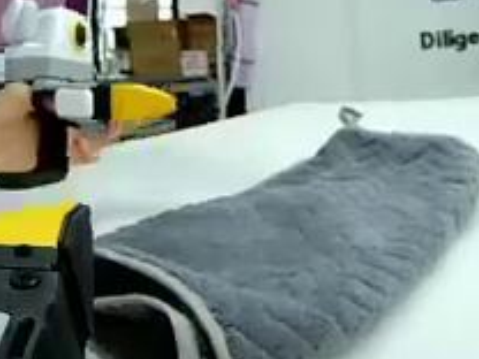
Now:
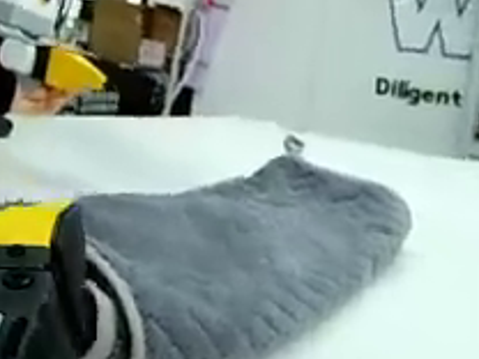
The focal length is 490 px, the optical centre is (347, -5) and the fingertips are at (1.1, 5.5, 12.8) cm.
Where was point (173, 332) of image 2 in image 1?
[256, 335]
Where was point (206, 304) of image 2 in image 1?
[289, 298]
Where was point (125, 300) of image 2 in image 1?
[201, 314]
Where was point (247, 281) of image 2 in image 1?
[330, 265]
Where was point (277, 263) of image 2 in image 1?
[354, 239]
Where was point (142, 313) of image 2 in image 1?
[222, 324]
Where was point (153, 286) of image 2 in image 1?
[228, 293]
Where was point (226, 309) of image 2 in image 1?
[313, 298]
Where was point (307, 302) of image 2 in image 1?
[394, 273]
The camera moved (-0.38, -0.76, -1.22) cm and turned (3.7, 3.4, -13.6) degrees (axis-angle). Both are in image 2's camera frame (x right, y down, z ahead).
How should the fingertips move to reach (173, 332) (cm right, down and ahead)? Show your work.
Same point in image 1: (256, 335)
Lens distortion: too large to triangulate
Depth by eye ~ 14.8 cm
Right of the camera ~ -6.7 cm
Down from the camera ~ 13.1 cm
From the fingertips = (right, down, depth) - fingertips = (-6.7, 13.1, 14.8) - (1.1, 5.5, 12.8) = (-7.8, 7.6, 2.0) cm
If I closed now, would that point be between the fingertips? no
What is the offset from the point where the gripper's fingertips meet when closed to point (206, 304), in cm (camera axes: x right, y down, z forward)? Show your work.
Same point in image 1: (289, 298)
Lens distortion: too large to triangulate
Depth by eye ~ 18.1 cm
Right of the camera ~ -6.4 cm
Down from the camera ~ 13.9 cm
From the fingertips = (right, down, depth) - fingertips = (-6.4, 13.9, 18.1) - (1.1, 5.5, 12.8) = (-7.5, 8.4, 5.3) cm
If I closed now, would that point be between the fingertips? no
